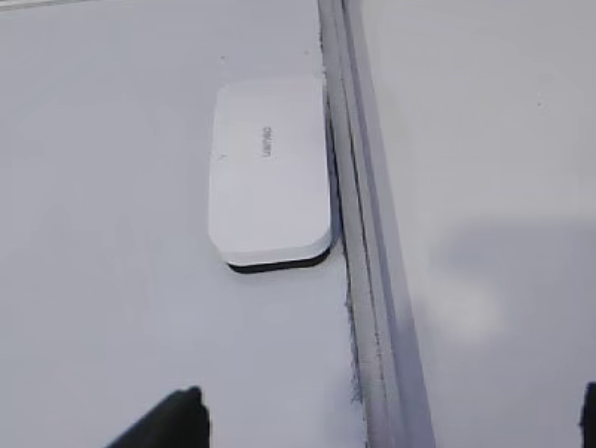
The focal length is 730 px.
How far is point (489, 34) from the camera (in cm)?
49.7
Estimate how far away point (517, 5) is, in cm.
51.5
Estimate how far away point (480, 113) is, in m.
0.450
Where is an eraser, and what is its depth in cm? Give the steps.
Pixel: (272, 171)
Edge pixels: (210, 172), (329, 166)
Apparent size = sqrt((329 - 210)^2 + (172 - 166)^2) = 119 px
True size: about 6.1 cm
Depth = focal length * true size / apparent size = 730 * 6.1 / 119 = 37.4 cm
